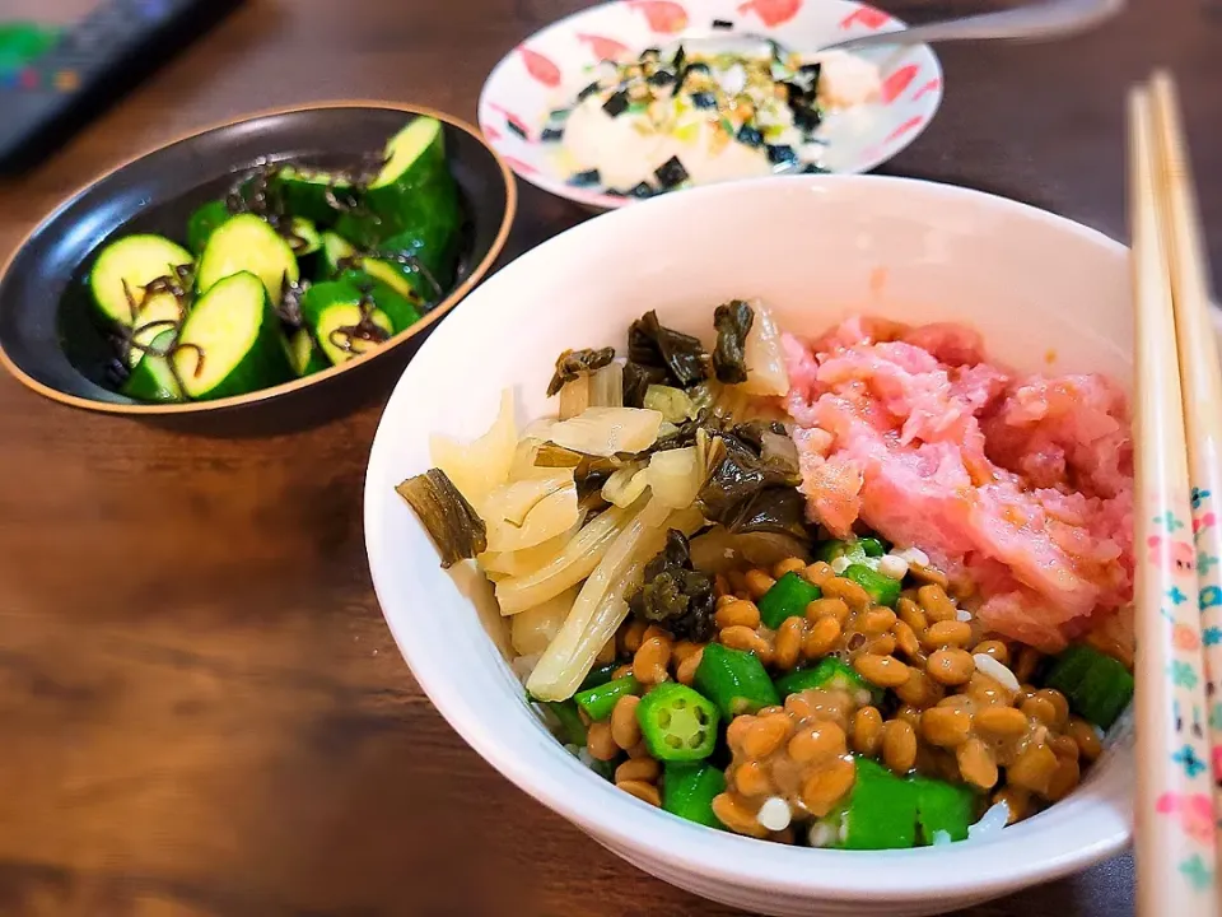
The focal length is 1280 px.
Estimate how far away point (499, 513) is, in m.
0.274
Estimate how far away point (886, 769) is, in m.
0.245
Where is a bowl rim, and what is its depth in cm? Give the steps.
Pixel: (688, 837)
Opposite edges: (433, 340), (891, 901)
Size in pixels = √((891 − 433)² + (901 − 340)²) = 724 px
Actual size ≈ 12.1 cm
Distance = focal length × actual size / size in pixels = 1280 × 12.1 / 724 = 21.4 cm
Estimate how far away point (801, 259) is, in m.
0.323
